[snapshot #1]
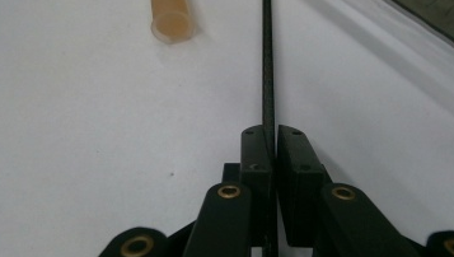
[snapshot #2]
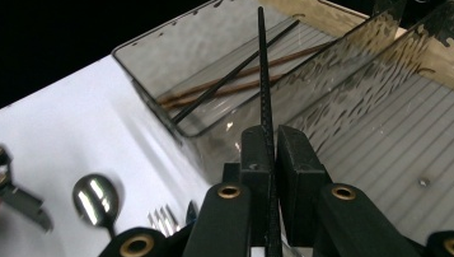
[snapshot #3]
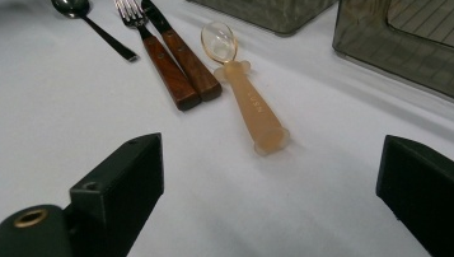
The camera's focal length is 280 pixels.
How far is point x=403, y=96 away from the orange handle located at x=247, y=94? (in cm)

About 9.8 cm.

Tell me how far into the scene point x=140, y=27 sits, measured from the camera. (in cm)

About 27.4 cm.

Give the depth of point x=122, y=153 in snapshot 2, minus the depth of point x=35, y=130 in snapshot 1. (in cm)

15.5 cm.

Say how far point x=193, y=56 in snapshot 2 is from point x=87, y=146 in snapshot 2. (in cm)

About 15.8 cm.

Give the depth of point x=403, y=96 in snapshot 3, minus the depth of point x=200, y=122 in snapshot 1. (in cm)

3.8 cm.

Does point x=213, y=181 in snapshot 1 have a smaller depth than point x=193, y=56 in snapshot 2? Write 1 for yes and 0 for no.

1

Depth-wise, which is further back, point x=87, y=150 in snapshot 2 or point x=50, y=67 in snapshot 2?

Point x=50, y=67 in snapshot 2.

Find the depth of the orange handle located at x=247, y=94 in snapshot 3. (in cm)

About 17.1 cm.

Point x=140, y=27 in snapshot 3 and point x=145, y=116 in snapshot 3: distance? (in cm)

About 12.4 cm.

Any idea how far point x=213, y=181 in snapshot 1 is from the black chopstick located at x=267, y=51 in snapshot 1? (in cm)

About 6.8 cm.

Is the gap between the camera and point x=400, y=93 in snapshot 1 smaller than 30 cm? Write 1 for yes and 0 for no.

1

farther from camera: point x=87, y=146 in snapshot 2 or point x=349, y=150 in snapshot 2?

Point x=87, y=146 in snapshot 2.

